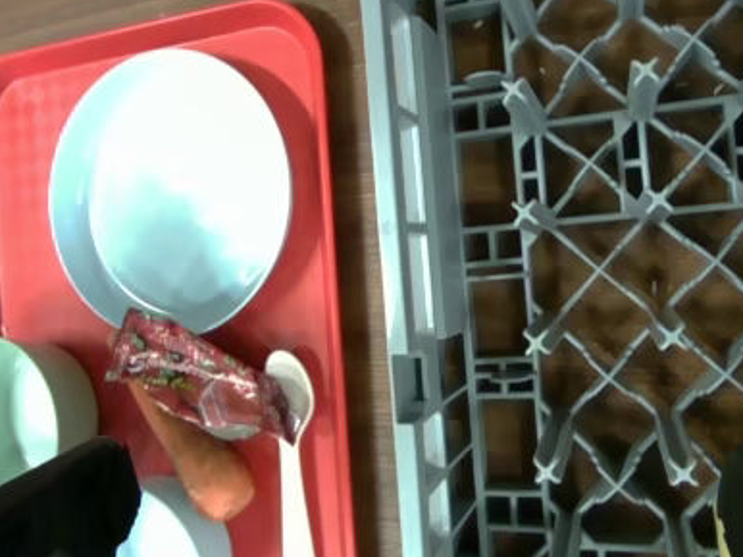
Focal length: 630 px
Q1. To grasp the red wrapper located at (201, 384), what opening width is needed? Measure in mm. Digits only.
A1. 46

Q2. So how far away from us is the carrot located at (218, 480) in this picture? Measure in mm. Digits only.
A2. 367

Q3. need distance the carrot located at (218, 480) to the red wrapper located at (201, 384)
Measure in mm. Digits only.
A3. 61

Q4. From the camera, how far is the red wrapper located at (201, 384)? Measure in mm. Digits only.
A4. 357

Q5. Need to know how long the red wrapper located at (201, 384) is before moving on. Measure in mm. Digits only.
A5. 121

